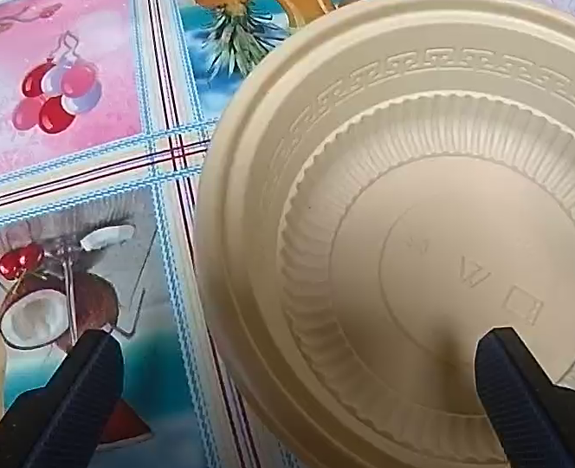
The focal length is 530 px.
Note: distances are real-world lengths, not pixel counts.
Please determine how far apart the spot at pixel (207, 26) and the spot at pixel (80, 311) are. approximately 13.4 centimeters
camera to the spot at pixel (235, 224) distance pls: approximately 11.6 centimeters
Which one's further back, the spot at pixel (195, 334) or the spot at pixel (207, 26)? the spot at pixel (207, 26)
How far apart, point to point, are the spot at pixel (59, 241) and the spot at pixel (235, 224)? approximately 8.1 centimeters
